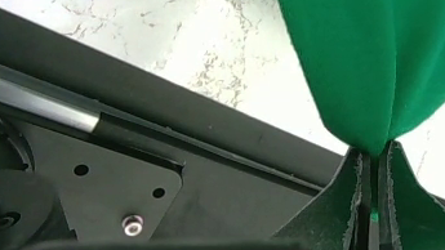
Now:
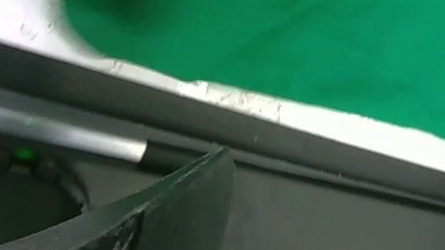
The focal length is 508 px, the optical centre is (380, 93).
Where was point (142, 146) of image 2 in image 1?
[95, 118]
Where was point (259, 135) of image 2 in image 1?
[215, 122]
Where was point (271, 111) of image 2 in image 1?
[230, 95]
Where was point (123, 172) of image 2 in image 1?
[72, 138]
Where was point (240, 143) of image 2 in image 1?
[195, 128]
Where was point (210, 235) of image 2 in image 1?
on the gripper
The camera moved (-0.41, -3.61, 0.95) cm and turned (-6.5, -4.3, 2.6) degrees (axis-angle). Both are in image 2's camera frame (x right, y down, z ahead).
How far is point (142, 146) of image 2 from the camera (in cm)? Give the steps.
Match in image 1: (95, 118)
Lens distortion: small
Without the rotation = (95, 118) rotated by (6.5, 4.3, -2.6) degrees = (143, 72)
Shift in y = 72 - 146 = -74 px
Pixels from centre = 72 - 93 = -21 px
Depth = (focal length * move down - pixels from centre * move ahead) / shift = (508 * (-3.61) - (-21) * 0.95) / (-74) = (-1833.88 - (-19.95)) / (-74) = -1813.93 / (-74) = 24.5 cm
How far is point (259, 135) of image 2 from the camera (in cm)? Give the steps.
Match in image 1: (215, 122)
Lens distortion: small
Without the rotation = (215, 122) rotated by (6.5, 4.3, -2.6) degrees = (257, 71)
Shift in y = 71 - 135 = -64 px
Pixels from centre = 71 - 93 = -22 px
Depth = (focal length * move down - pixels from centre * move ahead) / shift = (508 * (-3.61) - (-22) * 0.95) / (-64) = (-1833.88 - (-20.9)) / (-64) = -1812.98 / (-64) = 28.3 cm
